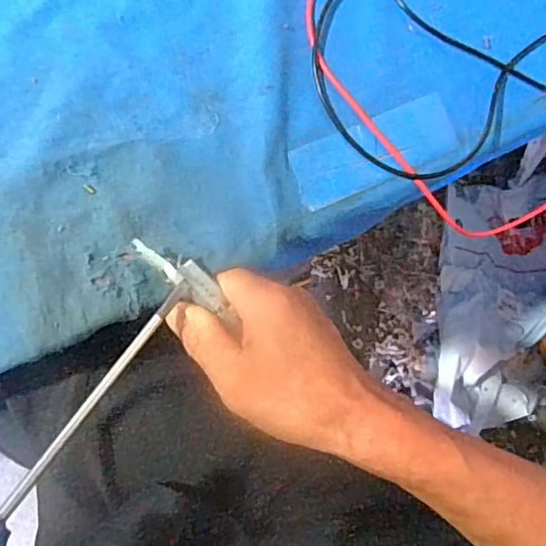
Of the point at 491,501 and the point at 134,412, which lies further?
the point at 134,412

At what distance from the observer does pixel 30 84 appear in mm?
350

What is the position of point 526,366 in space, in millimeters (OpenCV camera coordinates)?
(466, 170, 1019)

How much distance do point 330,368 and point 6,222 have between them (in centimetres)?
21.0

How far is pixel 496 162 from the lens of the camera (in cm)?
98.2

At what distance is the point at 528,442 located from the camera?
101.3cm

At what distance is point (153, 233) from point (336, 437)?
0.163 meters

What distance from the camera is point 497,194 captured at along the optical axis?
0.995m

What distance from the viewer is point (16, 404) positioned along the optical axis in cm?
39.0

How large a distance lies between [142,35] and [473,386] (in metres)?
0.802

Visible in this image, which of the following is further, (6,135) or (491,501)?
(6,135)

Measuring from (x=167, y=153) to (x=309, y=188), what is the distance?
0.092m

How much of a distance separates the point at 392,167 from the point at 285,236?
0.085m

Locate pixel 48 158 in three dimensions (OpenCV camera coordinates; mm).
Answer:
(-135, -70, 352)

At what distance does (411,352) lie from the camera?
0.997 metres

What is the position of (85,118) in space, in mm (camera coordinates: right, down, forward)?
(-113, -95, 353)

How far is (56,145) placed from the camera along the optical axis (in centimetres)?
35.2

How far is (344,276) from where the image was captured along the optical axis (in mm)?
1015

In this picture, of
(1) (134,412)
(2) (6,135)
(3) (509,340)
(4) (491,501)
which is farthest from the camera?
(3) (509,340)

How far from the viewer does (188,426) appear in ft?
1.362

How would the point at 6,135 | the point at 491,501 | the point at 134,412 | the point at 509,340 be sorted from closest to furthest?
the point at 491,501, the point at 6,135, the point at 134,412, the point at 509,340

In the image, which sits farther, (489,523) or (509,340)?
(509,340)

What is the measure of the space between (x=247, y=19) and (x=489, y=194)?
75.8 cm
